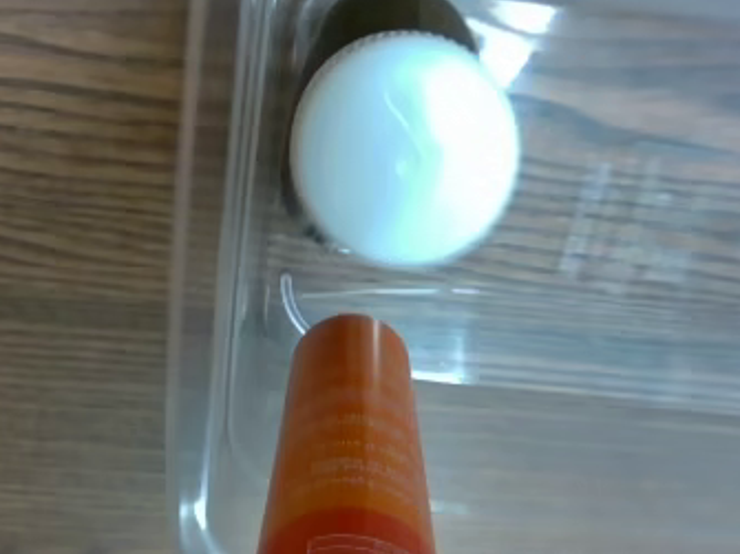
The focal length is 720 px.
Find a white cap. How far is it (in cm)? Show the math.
Position in the image: (405, 140)
Edge pixels: (404, 34), (404, 265)
Apparent span = 265 − 34 = 231 px
Actual span ≈ 3.0 cm
Distance = focal length × actual span ÷ apparent span = 720 × 3.0 ÷ 231 = 9.4 cm
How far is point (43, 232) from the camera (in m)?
0.204
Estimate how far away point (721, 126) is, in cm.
20.3
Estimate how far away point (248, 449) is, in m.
0.237
